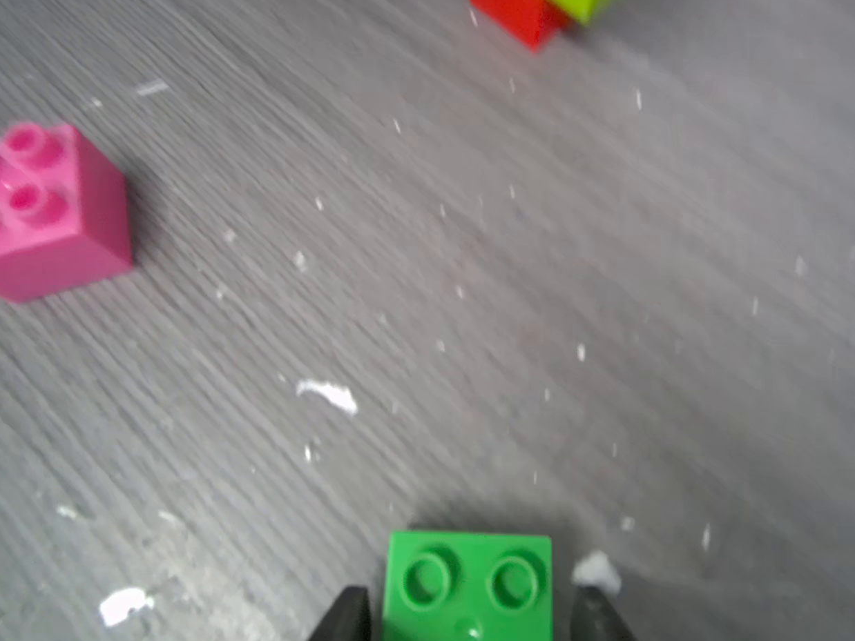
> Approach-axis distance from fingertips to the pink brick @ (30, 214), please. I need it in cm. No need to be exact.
4 cm from the fingertips.
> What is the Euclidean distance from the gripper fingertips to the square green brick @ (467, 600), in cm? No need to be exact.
It measures 1 cm.
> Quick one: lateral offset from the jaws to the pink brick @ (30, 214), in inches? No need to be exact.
From here, 4 in to the left.
